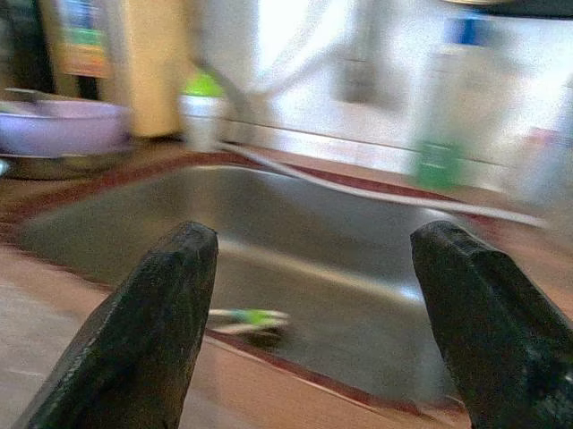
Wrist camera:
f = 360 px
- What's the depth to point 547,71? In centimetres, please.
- It's roughly 41.6 cm from the lens.
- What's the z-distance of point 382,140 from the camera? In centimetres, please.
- I'd say 51.5 cm.
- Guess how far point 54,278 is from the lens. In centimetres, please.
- Somewhere near 22.1 cm.
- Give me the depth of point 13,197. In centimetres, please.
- Point 13,197 sits about 32.4 cm away.
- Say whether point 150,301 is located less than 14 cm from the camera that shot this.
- Yes.
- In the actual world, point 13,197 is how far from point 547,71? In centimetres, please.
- Around 58.0 cm, point to point.
